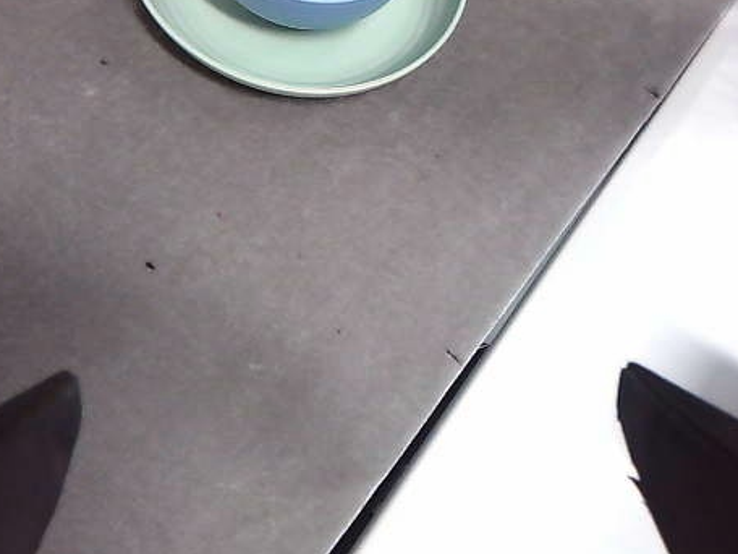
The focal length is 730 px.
The fingertips would come level with the green plate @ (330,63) after a forward move of 33 centimetres.
To line up with the green plate, the gripper must shift left.
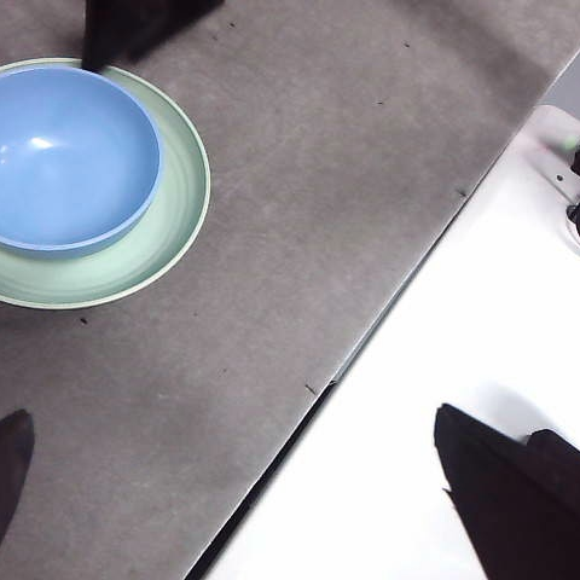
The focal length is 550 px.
The fingertips would come level with the blue bowl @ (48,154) after a forward move of 31 centimetres.
To line up with the blue bowl, the gripper must shift left.
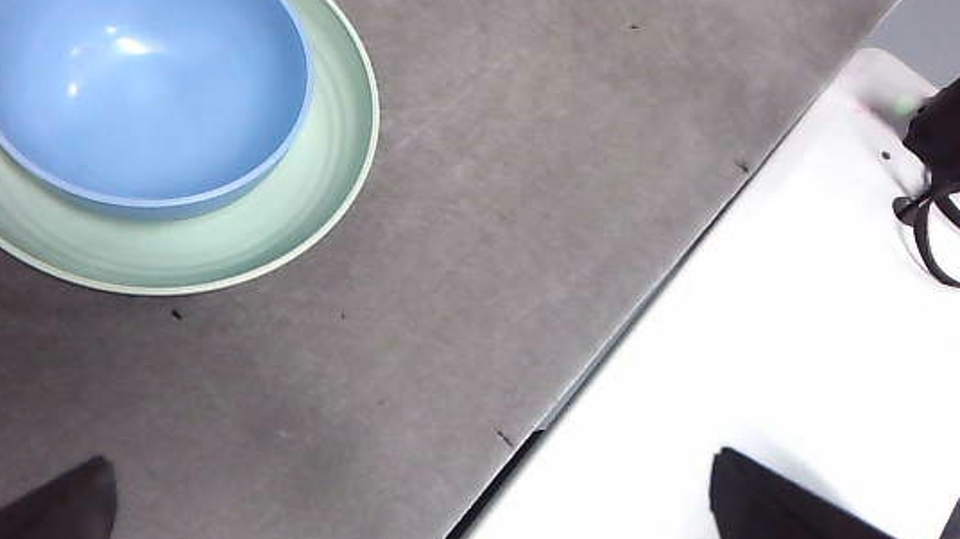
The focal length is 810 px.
The fingertips would come level with the green plate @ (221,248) after a forward move of 25 centimetres.
To line up with the green plate, the gripper must shift left.
